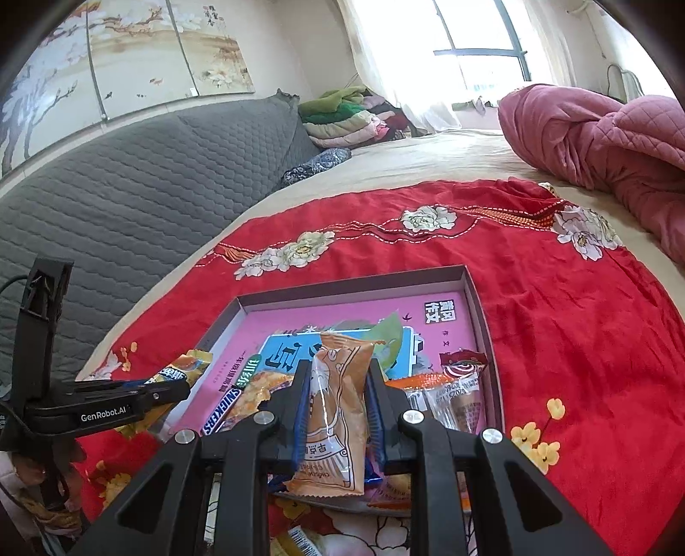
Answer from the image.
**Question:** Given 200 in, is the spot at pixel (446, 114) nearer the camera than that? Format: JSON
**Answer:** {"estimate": true}

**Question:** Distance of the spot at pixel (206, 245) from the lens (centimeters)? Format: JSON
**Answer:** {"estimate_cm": 77.5}

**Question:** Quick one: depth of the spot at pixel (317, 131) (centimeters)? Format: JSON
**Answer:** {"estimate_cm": 158.2}

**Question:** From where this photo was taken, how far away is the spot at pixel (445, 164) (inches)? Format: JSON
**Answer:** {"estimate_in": 27.3}

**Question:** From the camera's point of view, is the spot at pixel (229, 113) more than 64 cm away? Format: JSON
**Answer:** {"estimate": true}

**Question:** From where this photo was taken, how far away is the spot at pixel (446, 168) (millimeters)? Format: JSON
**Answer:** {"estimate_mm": 655}

